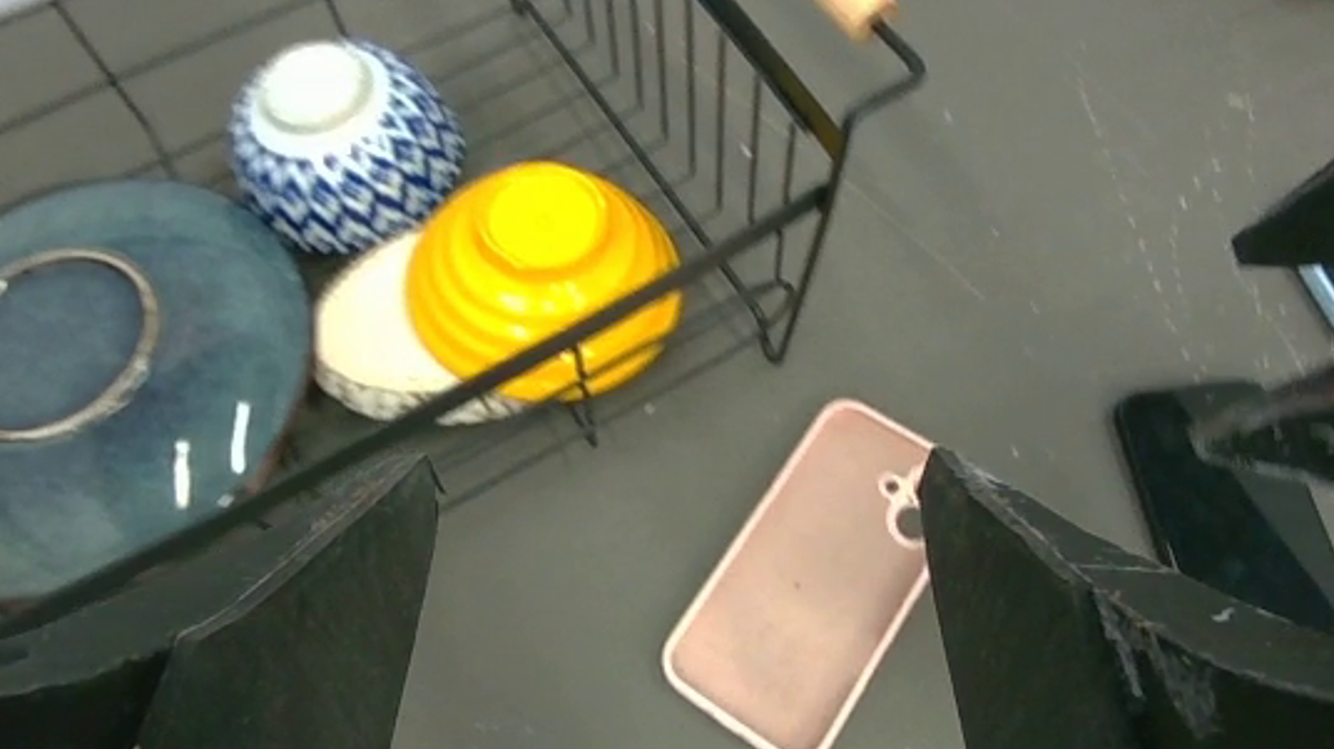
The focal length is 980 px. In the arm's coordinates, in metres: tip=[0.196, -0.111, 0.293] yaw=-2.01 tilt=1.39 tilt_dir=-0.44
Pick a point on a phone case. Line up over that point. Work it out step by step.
Phone case: pixel (785, 635)
Where the gripper would land: (698, 739)
Error right in the image ~ 0.037 m
Error up in the image ~ 0.042 m
Image right, in the arm's axes = (cos(yaw), sin(yaw)) = (cos(-2.01), sin(-2.01)) = (-0.425, -0.905)
Image up, in the arm's axes = (-sin(yaw), cos(yaw)) = (0.905, -0.425)
Move = error right * image right + error up * image up = 0.037 * (-0.425, -0.905) + 0.042 * (0.905, -0.425) = (0.022, -0.051) m
Target = tip + move = (0.196, -0.111) + (0.022, -0.051) = (0.218, -0.162) m
Distance to move = sqrt(0.022**2 + (-0.051)**2) = 0.056 m
Lined up to begin with (within 0.02 m)? 0.056 >= 0.02, so no
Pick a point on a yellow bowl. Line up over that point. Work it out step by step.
Yellow bowl: pixel (541, 240)
Where the gripper would land: (698, 739)
Error right in the image ~ -0.063 m
Error up in the image ~ 0.185 m
Image right, in the arm's axes = (cos(yaw), sin(yaw)) = (cos(-2.01), sin(-2.01)) = (-0.425, -0.905)
Image up, in the arm's axes = (-sin(yaw), cos(yaw)) = (0.905, -0.425)
Move = error right * image right + error up * image up = -0.063 * (-0.425, -0.905) + 0.185 * (0.905, -0.425) = (0.194, -0.022) m
Target = tip + move = (0.196, -0.111) + (0.194, -0.022) = (0.390, -0.133) m
Distance to move = sqrt(0.194**2 + (-0.022)**2) = 0.195 m
Lined up to begin with (within 0.02 m)? 0.195 >= 0.02, so no
